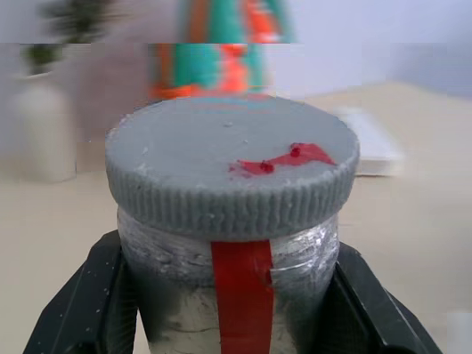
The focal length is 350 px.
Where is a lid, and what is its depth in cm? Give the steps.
Pixel: (248, 166)
Edges: (107, 168), (355, 168)
Size in pixels = 355 - 107 = 248 px
Actual size ~ 4.2 cm
Depth = focal length * actual size / size in pixels = 350 * 4.2 / 248 = 5.9 cm
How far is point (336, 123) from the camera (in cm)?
7.0
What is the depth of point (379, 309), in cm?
6.1
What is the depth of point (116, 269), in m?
0.071
